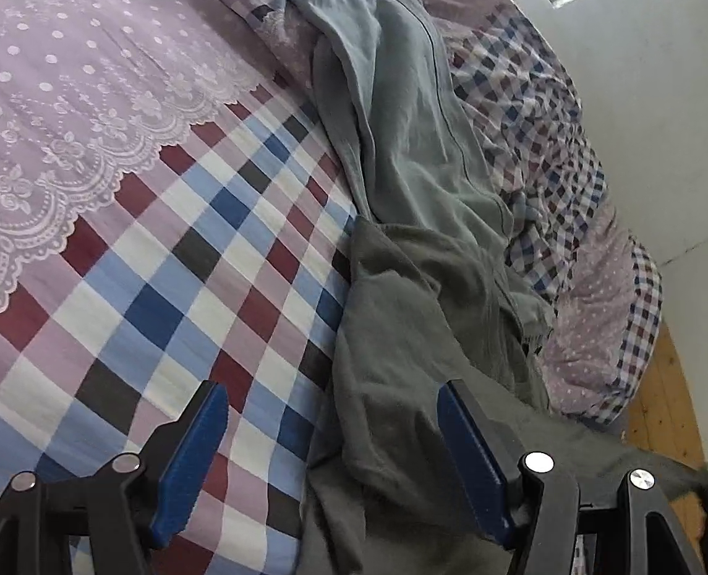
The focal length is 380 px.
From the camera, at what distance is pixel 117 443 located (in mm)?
110

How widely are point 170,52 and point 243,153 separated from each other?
0.11 metres

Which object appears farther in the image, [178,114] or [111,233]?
[178,114]

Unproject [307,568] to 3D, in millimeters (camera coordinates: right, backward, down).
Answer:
(-19, -136, 126)

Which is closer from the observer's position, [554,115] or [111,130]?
[111,130]

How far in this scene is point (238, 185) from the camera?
0.802 feet

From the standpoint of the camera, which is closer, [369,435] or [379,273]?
[369,435]

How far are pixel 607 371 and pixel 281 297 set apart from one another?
2.660 feet

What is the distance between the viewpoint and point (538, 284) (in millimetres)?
665

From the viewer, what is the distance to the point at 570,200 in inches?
30.56

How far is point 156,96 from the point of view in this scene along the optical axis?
0.706 feet

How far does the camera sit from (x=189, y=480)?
78mm

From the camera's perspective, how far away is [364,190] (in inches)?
14.67

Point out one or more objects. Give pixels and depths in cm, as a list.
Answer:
- bed (188,243): 19.1 cm
- checked quilt (102,305): 13.7 cm
- long garment (417,182): 41.0 cm

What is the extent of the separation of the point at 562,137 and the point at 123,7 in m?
0.82

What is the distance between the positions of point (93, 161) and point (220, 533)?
0.19 m

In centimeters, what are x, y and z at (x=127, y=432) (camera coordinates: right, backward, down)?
(-8.4, -11.7, 5.5)

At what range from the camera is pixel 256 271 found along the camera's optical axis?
22.4 centimetres
